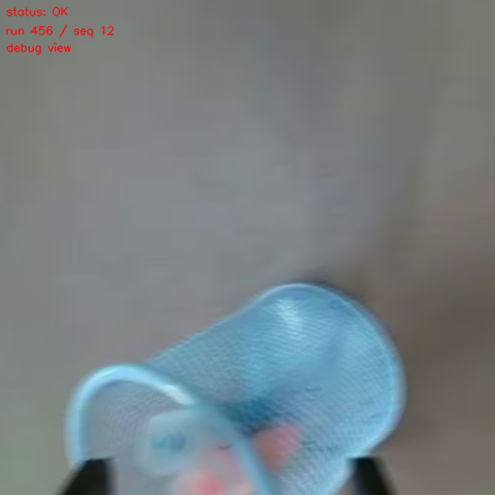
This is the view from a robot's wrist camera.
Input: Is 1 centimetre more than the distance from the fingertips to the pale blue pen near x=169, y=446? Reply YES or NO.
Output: NO
